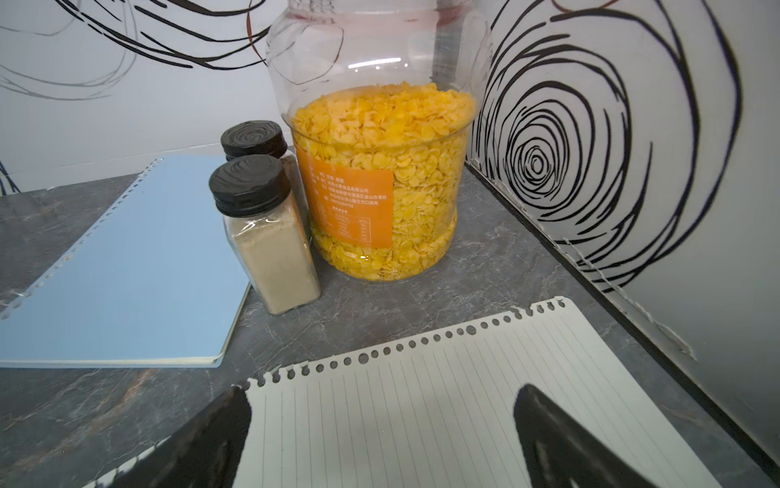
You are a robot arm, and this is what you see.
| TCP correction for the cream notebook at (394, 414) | 0.6 cm to the right / 7.5 cm down. |
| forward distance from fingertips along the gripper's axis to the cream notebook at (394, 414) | 4.4 cm. |
